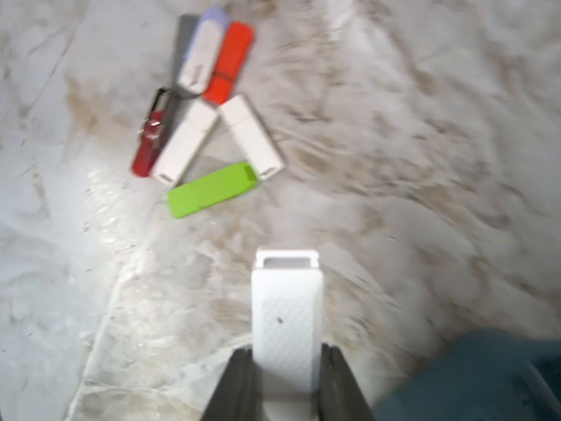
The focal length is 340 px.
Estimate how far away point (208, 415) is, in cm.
6.9
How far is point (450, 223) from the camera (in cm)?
23.1
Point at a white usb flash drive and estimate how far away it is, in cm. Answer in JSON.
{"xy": [250, 136], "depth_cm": 22.6}
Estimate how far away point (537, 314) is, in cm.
22.8
